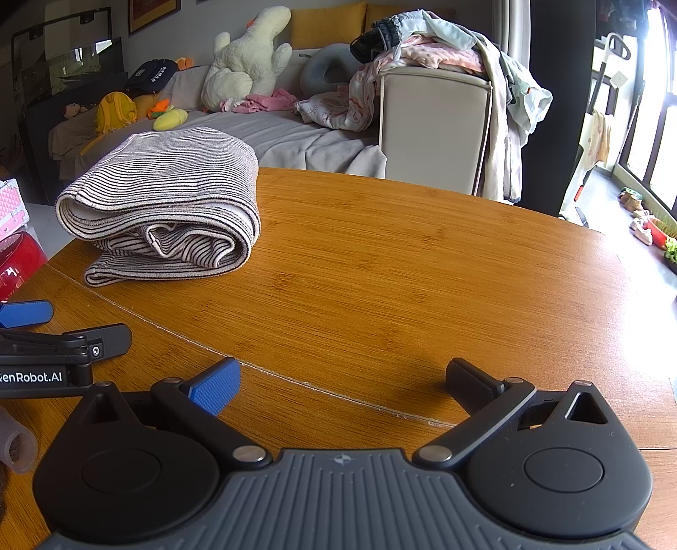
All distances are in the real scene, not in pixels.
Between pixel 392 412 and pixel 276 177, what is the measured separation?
0.30 metres

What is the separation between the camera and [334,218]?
0.27 meters

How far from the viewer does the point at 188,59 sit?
4.836 feet

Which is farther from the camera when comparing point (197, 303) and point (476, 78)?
point (476, 78)

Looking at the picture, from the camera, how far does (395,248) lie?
240mm

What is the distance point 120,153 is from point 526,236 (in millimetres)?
392

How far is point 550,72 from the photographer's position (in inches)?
27.46

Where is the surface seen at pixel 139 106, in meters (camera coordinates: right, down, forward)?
(-1.250, -1.112, 1.409)

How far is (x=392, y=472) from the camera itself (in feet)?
0.16

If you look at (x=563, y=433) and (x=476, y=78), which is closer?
(x=563, y=433)

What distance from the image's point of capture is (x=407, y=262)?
22.6 cm

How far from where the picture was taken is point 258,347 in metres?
0.17

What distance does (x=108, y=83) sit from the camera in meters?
1.57

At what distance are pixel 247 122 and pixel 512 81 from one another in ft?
2.75

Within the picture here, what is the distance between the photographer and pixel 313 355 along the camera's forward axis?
0.538ft

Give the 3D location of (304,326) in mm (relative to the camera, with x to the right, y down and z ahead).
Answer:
(-22, 23, 179)

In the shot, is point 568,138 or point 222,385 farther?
point 568,138

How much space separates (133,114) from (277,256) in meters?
1.95

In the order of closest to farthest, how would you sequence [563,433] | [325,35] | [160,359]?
1. [563,433]
2. [160,359]
3. [325,35]

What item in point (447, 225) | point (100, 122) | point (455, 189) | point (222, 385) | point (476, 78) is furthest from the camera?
point (100, 122)

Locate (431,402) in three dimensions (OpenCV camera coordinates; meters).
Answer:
(0.043, 0.056, 0.142)

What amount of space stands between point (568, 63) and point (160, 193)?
4.008ft

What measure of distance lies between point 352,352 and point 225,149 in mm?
217
